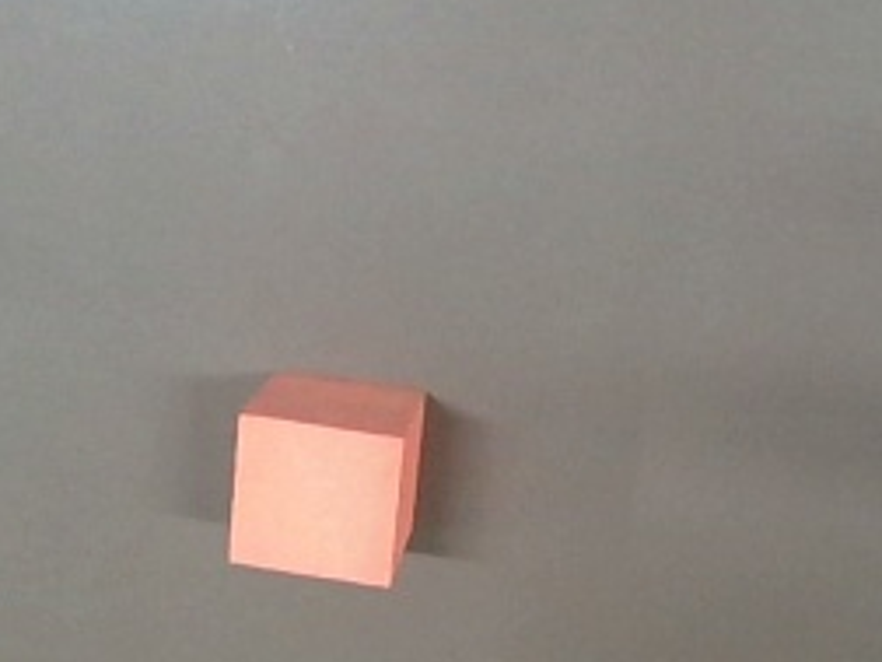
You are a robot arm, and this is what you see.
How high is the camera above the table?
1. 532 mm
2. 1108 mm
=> 1.
